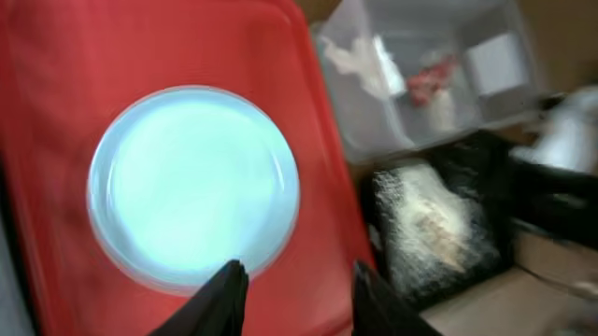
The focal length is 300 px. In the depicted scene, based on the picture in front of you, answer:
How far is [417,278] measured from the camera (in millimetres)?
402

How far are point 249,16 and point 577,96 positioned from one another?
0.341 m

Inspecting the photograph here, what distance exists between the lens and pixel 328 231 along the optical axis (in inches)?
13.89

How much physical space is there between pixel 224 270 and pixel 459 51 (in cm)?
56.7

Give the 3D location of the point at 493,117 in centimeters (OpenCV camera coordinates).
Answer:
(31.6, -8.4, 48.9)

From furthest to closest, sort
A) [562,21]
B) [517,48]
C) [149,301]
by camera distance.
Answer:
[562,21], [517,48], [149,301]

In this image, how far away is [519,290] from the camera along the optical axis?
1.662ft

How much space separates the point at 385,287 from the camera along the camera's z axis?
0.243ft

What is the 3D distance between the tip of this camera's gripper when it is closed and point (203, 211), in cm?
21.3

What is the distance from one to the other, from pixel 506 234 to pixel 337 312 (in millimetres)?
315

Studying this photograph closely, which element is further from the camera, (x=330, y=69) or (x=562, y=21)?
(x=562, y=21)

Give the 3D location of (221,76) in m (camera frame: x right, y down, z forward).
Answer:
(-0.083, -0.099, 0.323)

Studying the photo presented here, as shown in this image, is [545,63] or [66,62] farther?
[545,63]

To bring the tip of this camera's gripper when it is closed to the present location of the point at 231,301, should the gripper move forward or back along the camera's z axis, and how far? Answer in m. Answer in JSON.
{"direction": "back", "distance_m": 0.019}

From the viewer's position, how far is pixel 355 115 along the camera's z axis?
0.387 meters

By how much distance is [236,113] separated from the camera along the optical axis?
0.317m

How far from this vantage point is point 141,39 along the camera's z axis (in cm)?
29.2

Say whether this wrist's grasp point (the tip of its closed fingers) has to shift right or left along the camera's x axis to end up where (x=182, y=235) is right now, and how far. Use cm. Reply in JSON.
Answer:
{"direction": "left", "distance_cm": 10.7}

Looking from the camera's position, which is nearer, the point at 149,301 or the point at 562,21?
the point at 149,301

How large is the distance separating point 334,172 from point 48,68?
0.293 m

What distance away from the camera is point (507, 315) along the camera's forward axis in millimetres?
480

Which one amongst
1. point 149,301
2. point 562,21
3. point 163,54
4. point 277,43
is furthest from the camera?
point 562,21

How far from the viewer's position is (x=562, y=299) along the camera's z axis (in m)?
0.561

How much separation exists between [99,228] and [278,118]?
0.666ft

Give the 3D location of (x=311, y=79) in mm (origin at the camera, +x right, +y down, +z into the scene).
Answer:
(15, -108, 368)

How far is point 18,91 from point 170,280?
0.649 ft

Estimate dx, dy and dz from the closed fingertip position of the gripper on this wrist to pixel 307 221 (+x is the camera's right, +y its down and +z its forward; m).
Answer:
(0.010, 0.026, 0.247)
